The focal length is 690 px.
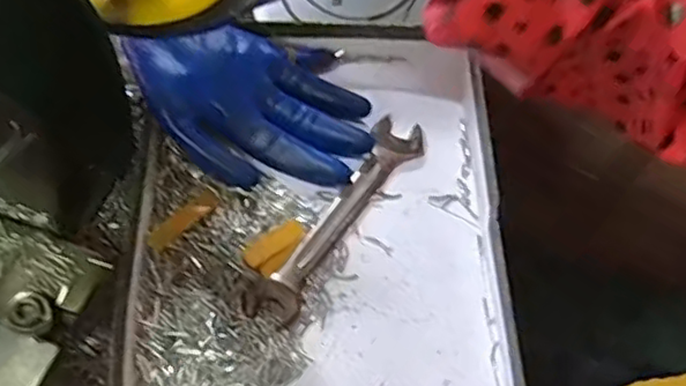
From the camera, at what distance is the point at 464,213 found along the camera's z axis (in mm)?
486

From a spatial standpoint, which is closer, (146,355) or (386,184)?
(146,355)

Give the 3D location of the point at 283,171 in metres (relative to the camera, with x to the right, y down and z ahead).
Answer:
(-0.041, -0.015, 0.477)

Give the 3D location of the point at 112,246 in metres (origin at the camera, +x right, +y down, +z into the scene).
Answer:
(-0.148, 0.034, 0.445)

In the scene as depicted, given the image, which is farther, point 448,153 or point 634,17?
point 448,153

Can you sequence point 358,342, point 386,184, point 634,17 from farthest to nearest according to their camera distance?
point 386,184 → point 358,342 → point 634,17

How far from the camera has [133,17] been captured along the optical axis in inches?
15.89

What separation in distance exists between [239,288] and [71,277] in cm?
10.3

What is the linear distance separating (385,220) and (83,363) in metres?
0.210

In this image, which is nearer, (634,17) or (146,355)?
(634,17)

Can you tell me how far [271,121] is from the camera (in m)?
0.472

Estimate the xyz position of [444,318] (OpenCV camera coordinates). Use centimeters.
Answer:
(6.6, 8.1, 45.0)

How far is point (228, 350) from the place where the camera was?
41.8 cm

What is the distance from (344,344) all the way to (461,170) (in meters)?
0.153

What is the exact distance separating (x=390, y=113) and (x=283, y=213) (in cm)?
11.0

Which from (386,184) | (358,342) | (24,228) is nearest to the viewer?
(24,228)

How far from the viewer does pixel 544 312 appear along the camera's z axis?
1.118m

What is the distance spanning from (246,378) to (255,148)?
15.2cm

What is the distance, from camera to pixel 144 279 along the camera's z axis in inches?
16.84

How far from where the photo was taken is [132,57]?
453 mm

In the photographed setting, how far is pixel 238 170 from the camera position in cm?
46.1

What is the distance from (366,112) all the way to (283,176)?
7.5 centimetres

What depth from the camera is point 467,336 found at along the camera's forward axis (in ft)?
1.469
